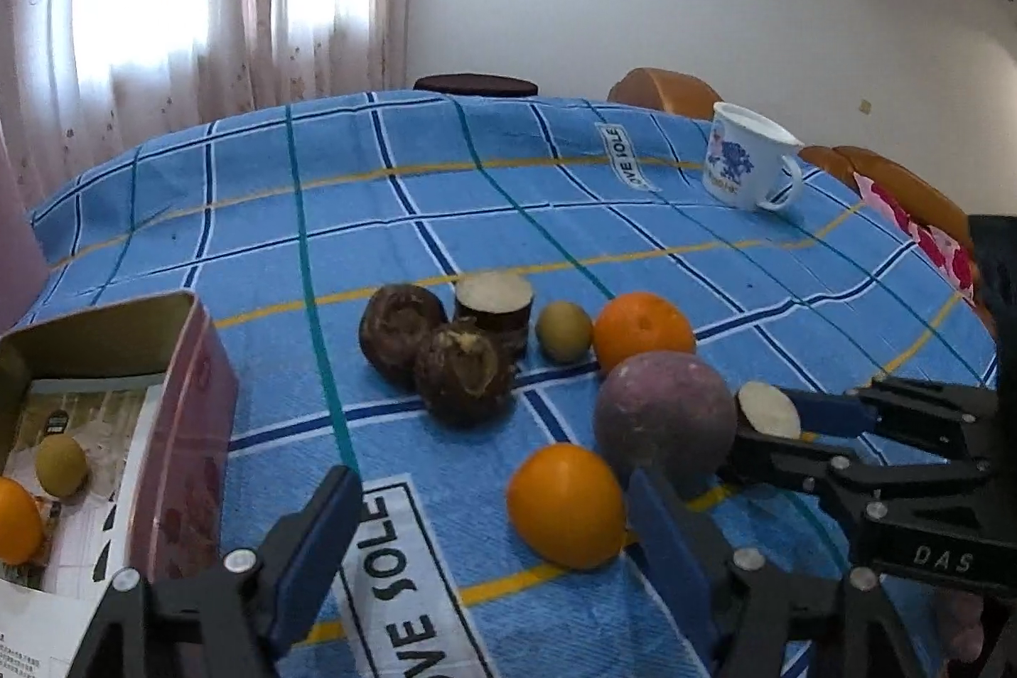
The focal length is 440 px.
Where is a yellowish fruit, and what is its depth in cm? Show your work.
Pixel: (564, 330)
Edges: (564, 300), (564, 363)
Size in pixels = 363 - 300 = 63 px
Physical size ≈ 2.7 cm
Distance from the camera = focal length * physical size / size in pixels = 440 * 2.7 / 63 = 18.9 cm
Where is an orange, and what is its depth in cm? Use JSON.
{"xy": [564, 496], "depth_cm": 11.6}
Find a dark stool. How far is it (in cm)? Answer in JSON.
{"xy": [490, 86], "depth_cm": 172.7}
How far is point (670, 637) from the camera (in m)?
0.11
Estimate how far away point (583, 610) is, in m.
0.12
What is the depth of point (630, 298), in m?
0.18
